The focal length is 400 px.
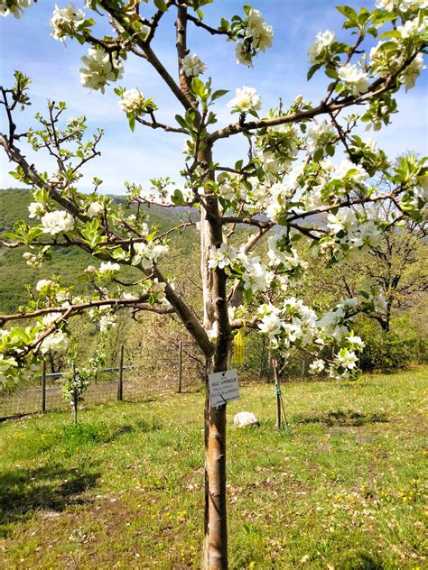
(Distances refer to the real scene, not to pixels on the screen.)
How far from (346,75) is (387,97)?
0.20 meters

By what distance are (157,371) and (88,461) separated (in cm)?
1241

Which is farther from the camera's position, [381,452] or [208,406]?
[381,452]

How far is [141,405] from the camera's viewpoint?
12.3 m

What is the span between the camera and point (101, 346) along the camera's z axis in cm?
1137

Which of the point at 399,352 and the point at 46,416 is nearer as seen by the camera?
the point at 46,416

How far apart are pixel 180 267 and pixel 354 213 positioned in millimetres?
19229

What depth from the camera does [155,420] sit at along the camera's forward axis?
9.51 meters

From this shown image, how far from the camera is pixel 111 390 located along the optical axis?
17141mm

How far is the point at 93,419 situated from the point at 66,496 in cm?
478

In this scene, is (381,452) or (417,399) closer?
(381,452)

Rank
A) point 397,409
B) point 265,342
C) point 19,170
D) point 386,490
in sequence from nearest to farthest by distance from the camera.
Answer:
1. point 19,170
2. point 386,490
3. point 397,409
4. point 265,342

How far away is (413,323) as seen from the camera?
72.5ft

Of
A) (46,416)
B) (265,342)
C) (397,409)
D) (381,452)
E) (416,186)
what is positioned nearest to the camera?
(416,186)

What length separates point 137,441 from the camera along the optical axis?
7629 mm

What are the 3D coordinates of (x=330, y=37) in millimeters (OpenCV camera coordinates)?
(446, -952, 1524)

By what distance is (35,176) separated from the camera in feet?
8.16

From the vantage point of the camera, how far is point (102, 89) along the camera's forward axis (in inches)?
70.9

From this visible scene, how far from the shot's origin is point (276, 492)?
5.09 metres

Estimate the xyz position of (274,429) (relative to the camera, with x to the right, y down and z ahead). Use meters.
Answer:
(1.20, 2.91, 7.96)

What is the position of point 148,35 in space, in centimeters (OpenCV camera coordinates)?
(-31, -119, 189)

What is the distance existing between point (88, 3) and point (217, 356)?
2.06 metres

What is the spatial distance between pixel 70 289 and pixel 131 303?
0.56 metres
